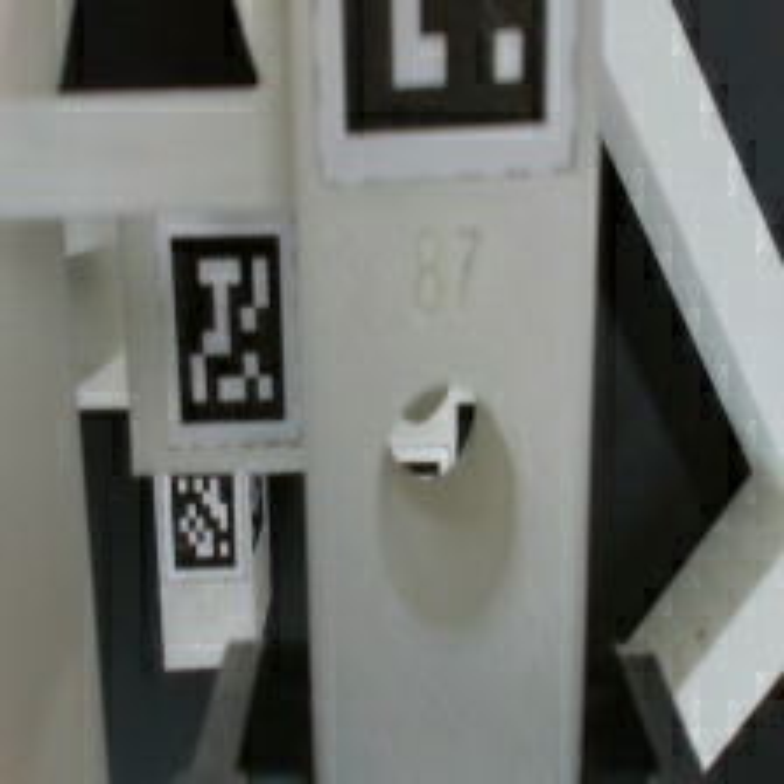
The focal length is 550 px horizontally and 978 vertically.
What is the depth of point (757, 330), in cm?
17.5
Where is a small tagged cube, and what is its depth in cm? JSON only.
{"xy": [215, 533], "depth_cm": 20.3}
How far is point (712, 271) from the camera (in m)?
0.17
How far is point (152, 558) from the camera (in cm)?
21.6
